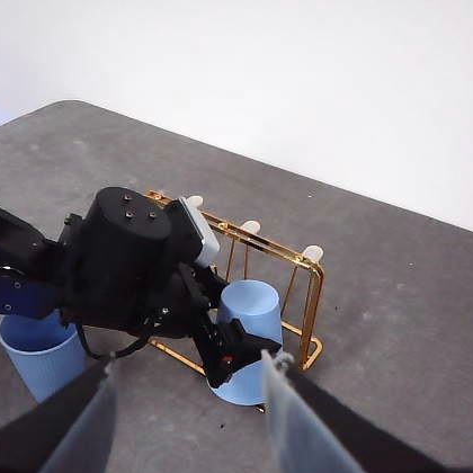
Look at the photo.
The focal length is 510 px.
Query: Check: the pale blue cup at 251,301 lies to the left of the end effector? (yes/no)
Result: no
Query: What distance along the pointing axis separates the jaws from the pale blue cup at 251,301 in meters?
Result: 0.307 m
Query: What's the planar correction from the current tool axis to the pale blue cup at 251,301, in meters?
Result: right by 0.049 m, then down by 0.124 m
